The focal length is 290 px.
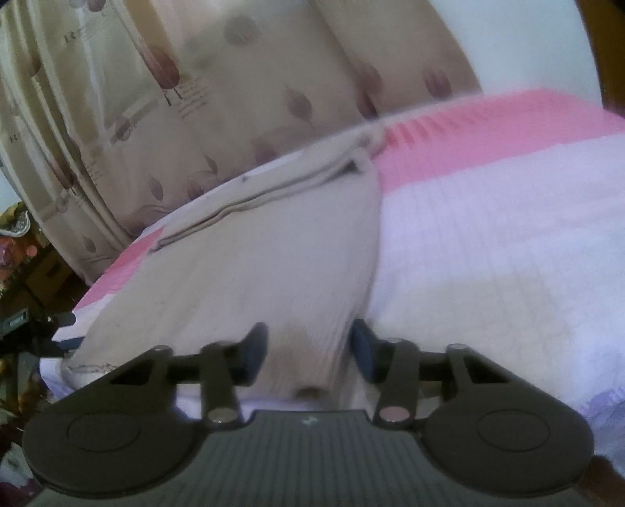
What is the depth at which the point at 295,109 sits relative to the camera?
0.59 m

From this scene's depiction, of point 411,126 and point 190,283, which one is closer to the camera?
point 190,283

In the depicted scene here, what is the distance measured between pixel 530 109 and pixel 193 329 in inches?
20.82

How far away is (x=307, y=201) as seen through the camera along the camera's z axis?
1.070 ft

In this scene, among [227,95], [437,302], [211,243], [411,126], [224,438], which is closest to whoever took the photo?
[224,438]

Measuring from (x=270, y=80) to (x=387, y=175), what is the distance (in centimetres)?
42.0

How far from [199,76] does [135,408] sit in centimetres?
72.9

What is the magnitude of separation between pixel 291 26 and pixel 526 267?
24.33 inches

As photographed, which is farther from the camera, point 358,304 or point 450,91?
point 450,91

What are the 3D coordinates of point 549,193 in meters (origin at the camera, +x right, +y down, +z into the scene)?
(0.197, -0.057, 0.178)

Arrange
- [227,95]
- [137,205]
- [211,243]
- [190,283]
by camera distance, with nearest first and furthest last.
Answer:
[190,283] → [211,243] → [227,95] → [137,205]

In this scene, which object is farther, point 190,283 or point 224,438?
point 190,283

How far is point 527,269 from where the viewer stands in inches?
5.71

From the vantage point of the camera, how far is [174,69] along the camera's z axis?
521 mm

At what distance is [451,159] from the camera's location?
0.29 meters

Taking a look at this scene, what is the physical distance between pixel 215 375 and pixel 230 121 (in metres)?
0.69

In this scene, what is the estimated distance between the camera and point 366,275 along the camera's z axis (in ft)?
0.60

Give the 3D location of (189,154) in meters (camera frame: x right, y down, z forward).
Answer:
(-0.327, -0.289, 0.694)

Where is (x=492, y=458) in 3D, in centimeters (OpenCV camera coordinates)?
(3.4, 3.7, 3.8)

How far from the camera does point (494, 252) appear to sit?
170 millimetres

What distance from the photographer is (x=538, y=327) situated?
115mm

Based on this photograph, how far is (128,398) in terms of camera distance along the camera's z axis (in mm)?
55

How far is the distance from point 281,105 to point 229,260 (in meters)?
0.47
